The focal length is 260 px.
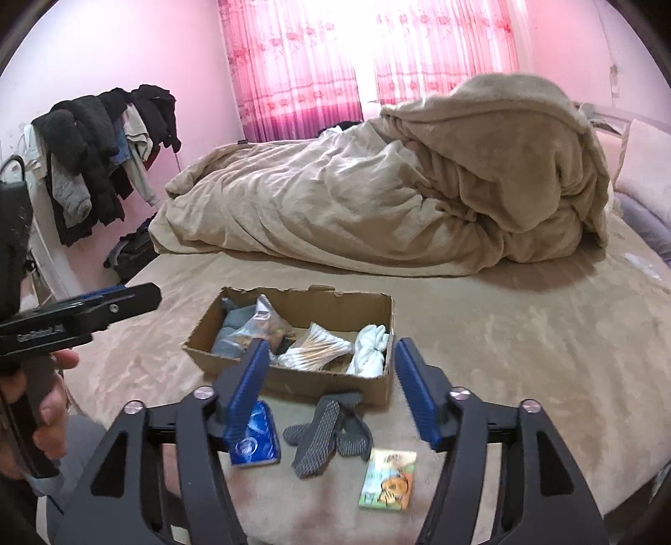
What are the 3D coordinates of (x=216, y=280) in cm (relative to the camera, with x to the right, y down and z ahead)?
(-25.4, 1.2, 53.2)

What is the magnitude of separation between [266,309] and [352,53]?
108.09 inches

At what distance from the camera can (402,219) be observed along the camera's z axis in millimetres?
421

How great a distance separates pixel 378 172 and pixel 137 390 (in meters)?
0.551

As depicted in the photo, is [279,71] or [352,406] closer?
[352,406]

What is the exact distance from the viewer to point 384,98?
209.2 cm

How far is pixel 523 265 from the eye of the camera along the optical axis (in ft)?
1.404

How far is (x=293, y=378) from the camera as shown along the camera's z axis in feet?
0.830

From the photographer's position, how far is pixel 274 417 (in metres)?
0.266

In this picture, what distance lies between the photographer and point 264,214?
53.1cm

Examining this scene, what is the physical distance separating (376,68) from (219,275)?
2.529 metres

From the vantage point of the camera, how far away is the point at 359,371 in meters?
0.263

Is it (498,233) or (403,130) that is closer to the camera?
(498,233)

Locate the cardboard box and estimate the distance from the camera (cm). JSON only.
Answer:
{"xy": [294, 380], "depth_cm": 25.5}

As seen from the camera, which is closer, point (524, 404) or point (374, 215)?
point (524, 404)

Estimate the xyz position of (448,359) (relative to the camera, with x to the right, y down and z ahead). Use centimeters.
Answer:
(15.3, 11.0, 30.1)

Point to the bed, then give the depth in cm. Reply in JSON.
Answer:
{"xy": [524, 356], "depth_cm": 26.8}

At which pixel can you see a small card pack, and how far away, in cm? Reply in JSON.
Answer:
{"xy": [388, 478], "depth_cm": 18.0}

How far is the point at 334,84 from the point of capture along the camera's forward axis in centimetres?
210.7

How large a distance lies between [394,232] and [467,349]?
0.229 meters

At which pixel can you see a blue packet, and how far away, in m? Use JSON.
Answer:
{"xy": [256, 436], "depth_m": 0.234}
